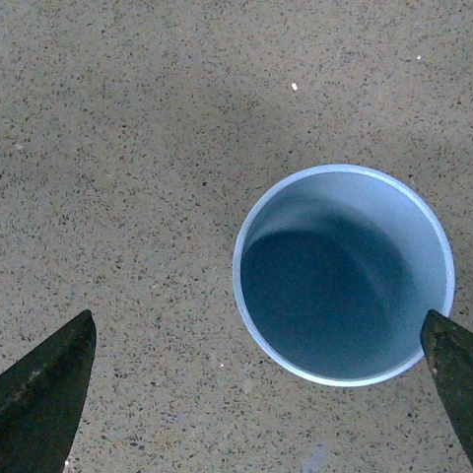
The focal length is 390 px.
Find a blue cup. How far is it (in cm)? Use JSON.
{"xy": [342, 266], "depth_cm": 23.7}
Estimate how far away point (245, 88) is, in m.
0.260
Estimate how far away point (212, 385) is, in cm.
22.8
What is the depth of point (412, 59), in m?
0.264
